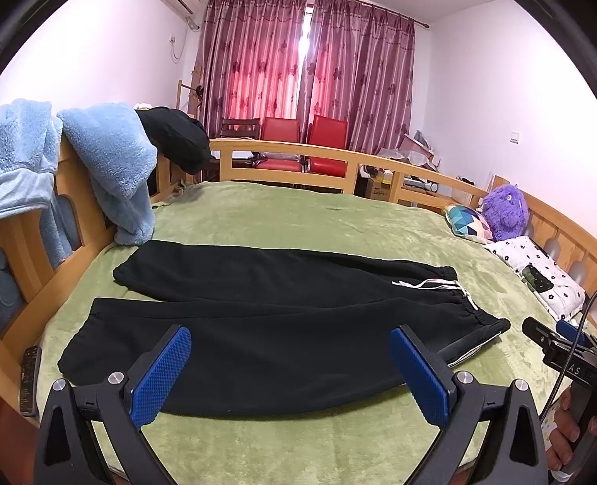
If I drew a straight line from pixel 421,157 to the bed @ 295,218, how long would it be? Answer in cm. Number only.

177.0

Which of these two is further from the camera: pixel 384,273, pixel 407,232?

pixel 407,232

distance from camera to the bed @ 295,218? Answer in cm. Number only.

90.7

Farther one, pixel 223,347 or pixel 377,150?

pixel 377,150

